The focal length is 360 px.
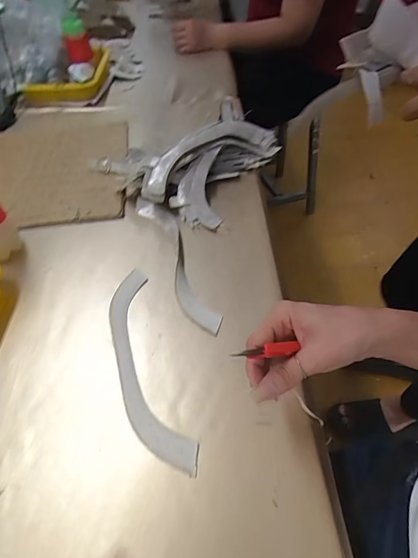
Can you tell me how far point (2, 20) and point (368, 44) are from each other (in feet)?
2.581

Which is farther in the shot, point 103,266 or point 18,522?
point 103,266

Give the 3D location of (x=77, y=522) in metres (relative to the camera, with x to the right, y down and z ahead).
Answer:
(-0.117, 0.215, 0.321)

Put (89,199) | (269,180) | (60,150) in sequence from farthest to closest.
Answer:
(269,180)
(60,150)
(89,199)

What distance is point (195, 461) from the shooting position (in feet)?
1.137

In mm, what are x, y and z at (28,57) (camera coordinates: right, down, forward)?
(-404, -494, 809)

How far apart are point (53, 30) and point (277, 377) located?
2.996 ft

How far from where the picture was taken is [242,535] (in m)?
0.314

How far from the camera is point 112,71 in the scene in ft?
3.038

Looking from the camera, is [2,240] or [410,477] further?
[2,240]

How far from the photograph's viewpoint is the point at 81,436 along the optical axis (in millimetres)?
363

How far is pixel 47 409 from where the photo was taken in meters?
0.382

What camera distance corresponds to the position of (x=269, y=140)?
627mm

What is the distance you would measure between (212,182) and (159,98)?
0.410m

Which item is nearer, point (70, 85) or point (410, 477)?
point (410, 477)

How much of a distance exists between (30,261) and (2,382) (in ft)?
0.614

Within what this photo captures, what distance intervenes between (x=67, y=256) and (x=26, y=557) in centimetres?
35.2

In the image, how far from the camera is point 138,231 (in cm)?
56.0

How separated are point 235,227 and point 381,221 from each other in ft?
3.912

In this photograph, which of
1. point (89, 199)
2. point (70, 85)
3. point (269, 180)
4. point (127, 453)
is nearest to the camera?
point (127, 453)

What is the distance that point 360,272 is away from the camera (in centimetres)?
142.9

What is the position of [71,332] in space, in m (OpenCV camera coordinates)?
(-0.170, 0.066, 0.448)

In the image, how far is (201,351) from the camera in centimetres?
42.2
